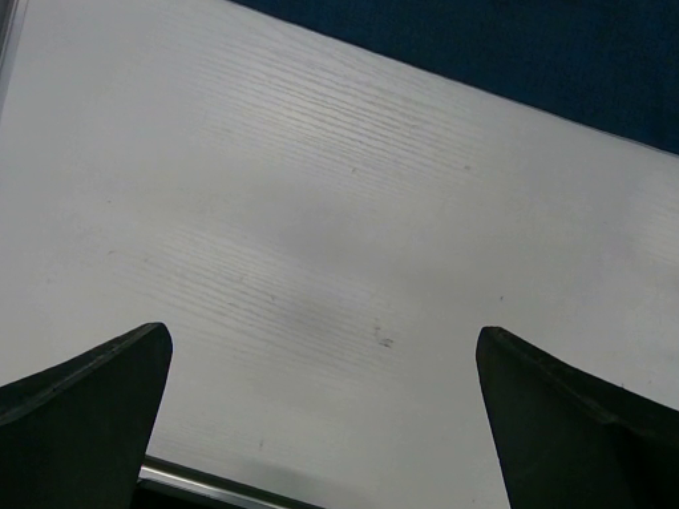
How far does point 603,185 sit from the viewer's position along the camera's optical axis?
0.347 metres

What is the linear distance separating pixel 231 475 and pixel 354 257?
184 millimetres

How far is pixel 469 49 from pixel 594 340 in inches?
8.53

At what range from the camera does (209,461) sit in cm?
37.1

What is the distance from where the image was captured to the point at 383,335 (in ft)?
1.178

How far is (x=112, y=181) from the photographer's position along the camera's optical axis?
33.9 centimetres

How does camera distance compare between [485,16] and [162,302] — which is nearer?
[485,16]

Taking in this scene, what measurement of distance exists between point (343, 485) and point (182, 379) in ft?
0.463

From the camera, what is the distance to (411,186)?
344mm

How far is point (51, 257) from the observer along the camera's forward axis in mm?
346

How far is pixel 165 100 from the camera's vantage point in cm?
33.2

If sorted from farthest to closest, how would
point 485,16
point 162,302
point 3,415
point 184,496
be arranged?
point 184,496 > point 162,302 > point 485,16 > point 3,415

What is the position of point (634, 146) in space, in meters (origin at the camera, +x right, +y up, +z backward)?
(0.196, 0.071, -0.343)

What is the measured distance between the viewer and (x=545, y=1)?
12.84 inches

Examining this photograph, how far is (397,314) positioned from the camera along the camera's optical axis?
0.357 metres

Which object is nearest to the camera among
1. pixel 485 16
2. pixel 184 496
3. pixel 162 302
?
pixel 485 16

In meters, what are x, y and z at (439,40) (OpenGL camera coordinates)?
(0.063, 0.134, -0.329)

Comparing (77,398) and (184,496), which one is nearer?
(77,398)

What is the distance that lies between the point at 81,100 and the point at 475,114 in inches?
9.89

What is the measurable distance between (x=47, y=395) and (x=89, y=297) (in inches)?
11.32

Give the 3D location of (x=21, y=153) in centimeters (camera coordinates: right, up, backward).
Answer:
(-20.5, 6.5, -33.6)

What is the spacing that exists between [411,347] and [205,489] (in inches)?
7.27

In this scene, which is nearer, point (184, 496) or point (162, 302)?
point (162, 302)
